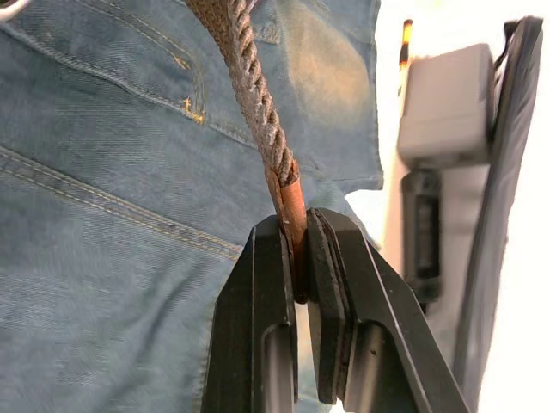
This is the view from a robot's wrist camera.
Is the surface at (x=482, y=295) located more distant from the camera compared to the surface at (x=186, y=59)?
=> Yes.
What depth does the camera see the surface at (x=137, y=354) at (millimeters)? Digits only.
=> 195
Is the surface at (x=422, y=166) located more distant from the camera compared to the surface at (x=116, y=64)?
=> Yes.
Between the surface at (x=482, y=295) and the surface at (x=116, y=64), what's the distance (millimeters)? Digits only.
=> 415
Estimate depth: the surface at (x=55, y=34). Answer in millimeters. Digits only.
=> 166
Range to the surface at (x=412, y=195) (millimeters)? Digits only.
=> 513
